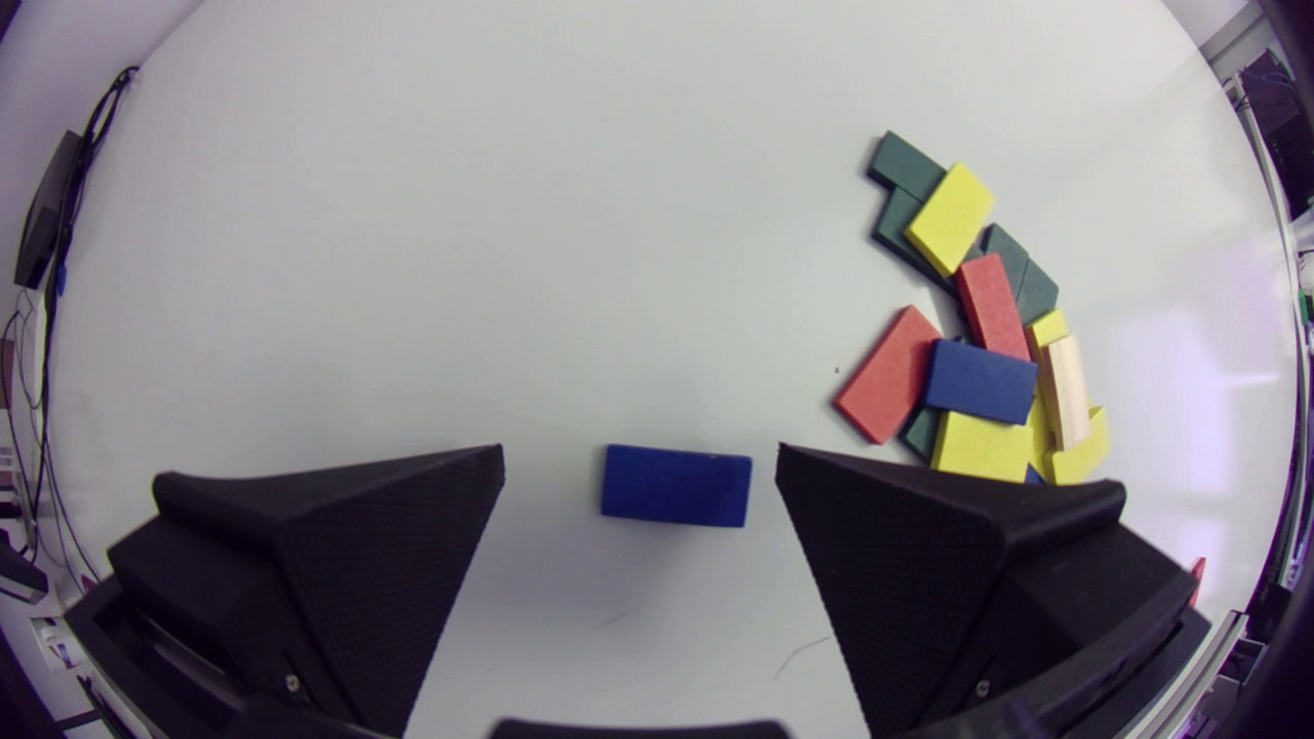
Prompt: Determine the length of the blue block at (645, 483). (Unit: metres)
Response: 0.042 m

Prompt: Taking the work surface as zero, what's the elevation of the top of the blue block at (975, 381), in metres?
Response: 0.018 m

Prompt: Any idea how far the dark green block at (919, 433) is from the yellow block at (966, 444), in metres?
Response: 0.017 m

